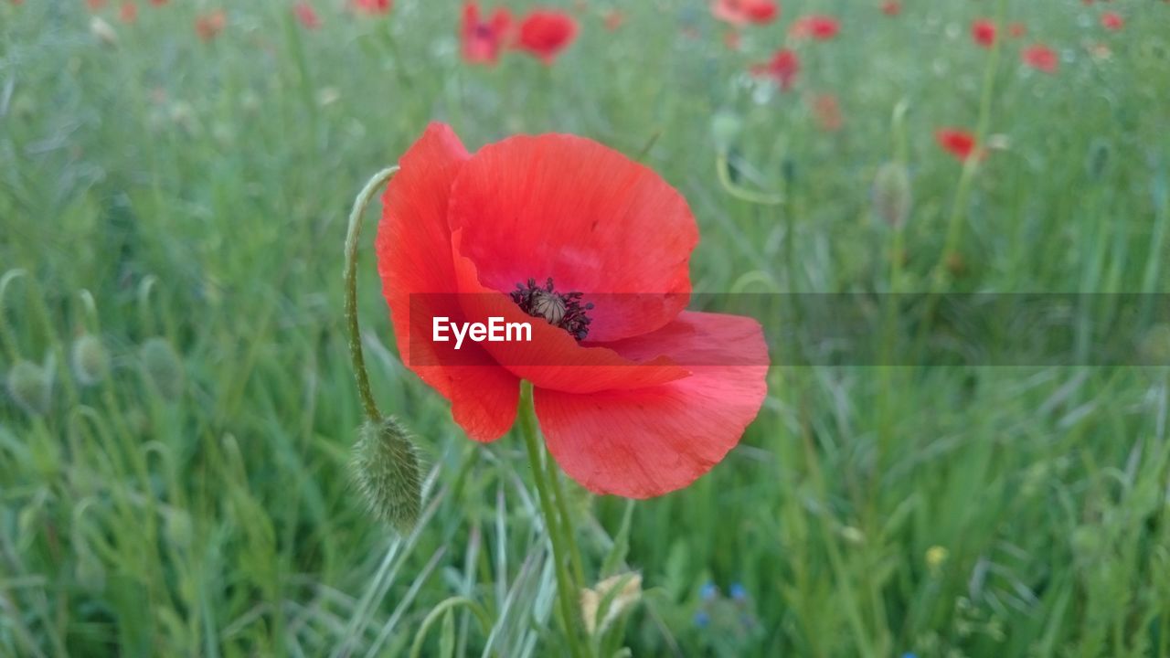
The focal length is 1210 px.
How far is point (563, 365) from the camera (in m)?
0.172
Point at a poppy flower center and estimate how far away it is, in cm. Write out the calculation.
Location: (554, 307)
Endpoints: (516, 287), (589, 323)
Size in the image = √((589 - 516)² + (323 - 287)²) = 81 px
Actual size ≈ 1.4 cm
Distance = focal length · actual size / size in the image = 1210 · 1.4 / 81 = 20.9 cm
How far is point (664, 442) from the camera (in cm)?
17.9
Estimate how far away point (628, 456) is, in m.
0.176
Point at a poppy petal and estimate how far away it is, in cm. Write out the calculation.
Location: (434, 273)
Endpoints: (406, 151), (472, 437)
Size in the image = √((472 - 406)² + (437 - 151)²) = 294 px
Actual size ≈ 4.2 cm
Distance = focal length · actual size / size in the image = 1210 · 4.2 / 294 = 17.3 cm
